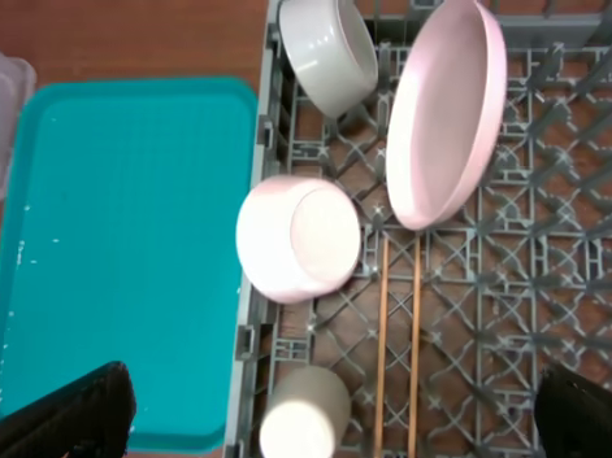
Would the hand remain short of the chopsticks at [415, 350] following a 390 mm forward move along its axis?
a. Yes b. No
b
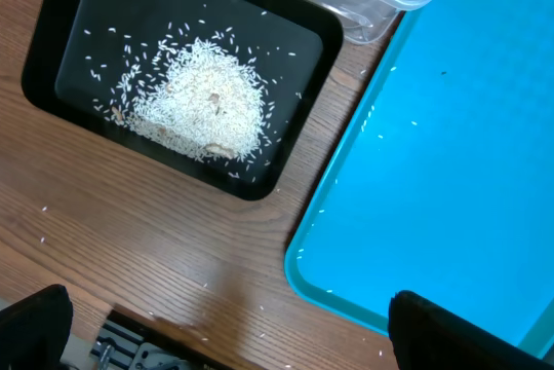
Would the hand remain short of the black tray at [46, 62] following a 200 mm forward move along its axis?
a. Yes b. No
a
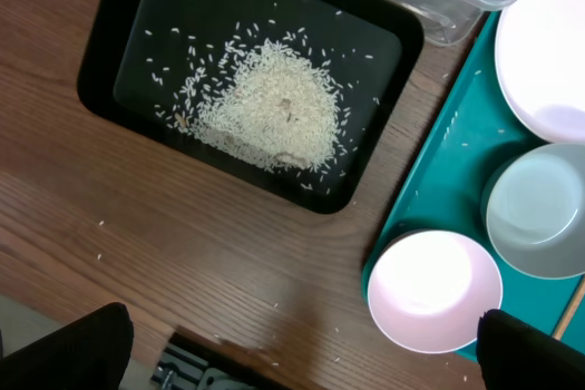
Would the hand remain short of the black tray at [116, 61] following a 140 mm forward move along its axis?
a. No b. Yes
b
